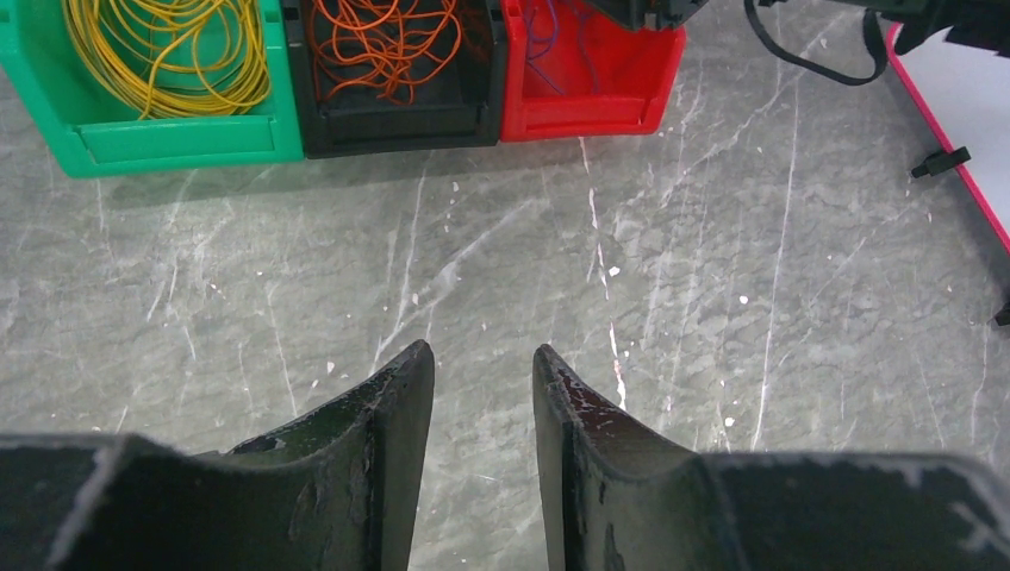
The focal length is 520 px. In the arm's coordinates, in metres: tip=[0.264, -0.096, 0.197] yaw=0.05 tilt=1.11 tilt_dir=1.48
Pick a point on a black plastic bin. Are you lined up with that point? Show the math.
Black plastic bin: pixel (355, 124)
Spot straight below the gripper: (416, 372)
Offset right in the image ≈ -0.046 m
Offset up in the image ≈ 0.140 m
Image right, in the arm's axes = (cos(yaw), sin(yaw)) = (cos(0.05), sin(0.05)) = (0.999, 0.050)
Image up, in the arm's axes = (-sin(yaw), cos(yaw)) = (-0.050, 0.999)
Move = offset right * image right + offset up * image up = -0.046 * (0.999, 0.050) + 0.140 * (-0.050, 0.999) = (-0.053, 0.138) m
Goal = tip + move = (0.264, -0.096) + (-0.053, 0.138) = (0.211, 0.042) m
Distance to move = sqrt((-0.053)^2 + 0.138^2) = 0.148 m
Lined up (within 0.02 m)? 0.148 >= 0.02, so no
